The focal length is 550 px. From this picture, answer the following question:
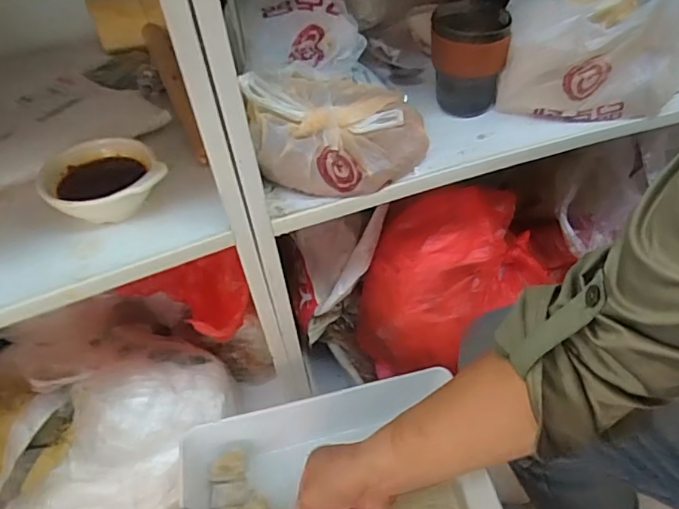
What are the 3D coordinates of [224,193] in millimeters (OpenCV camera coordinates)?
(-98, -53, 497)

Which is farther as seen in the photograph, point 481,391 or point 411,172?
point 411,172

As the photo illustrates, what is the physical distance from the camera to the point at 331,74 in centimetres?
62.0

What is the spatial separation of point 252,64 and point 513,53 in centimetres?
27.9

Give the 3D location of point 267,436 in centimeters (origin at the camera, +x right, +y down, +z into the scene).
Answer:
(-8.0, 20.8, 63.8)

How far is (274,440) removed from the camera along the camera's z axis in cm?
64.0

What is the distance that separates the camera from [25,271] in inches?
20.37

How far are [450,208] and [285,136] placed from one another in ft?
0.953

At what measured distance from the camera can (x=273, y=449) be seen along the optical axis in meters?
0.639

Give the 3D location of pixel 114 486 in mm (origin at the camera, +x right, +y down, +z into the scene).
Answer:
(-275, 289, 716)

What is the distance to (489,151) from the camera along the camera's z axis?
0.597 m

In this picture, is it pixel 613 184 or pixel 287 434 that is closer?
pixel 287 434

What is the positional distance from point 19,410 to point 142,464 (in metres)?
0.156

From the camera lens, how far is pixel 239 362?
86.3 cm

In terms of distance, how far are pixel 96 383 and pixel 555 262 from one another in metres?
0.726

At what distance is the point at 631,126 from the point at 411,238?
0.307 meters

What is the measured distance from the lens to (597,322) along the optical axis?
0.338m

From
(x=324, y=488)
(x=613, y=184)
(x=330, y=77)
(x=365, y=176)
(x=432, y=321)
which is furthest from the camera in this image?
(x=613, y=184)

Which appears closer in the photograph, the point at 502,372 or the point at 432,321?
the point at 502,372

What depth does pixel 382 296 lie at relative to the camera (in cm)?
74.1

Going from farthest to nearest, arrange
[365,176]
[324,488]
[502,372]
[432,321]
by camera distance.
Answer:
[432,321] > [365,176] > [324,488] > [502,372]

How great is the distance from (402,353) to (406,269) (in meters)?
0.114

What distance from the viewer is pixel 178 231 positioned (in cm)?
54.5
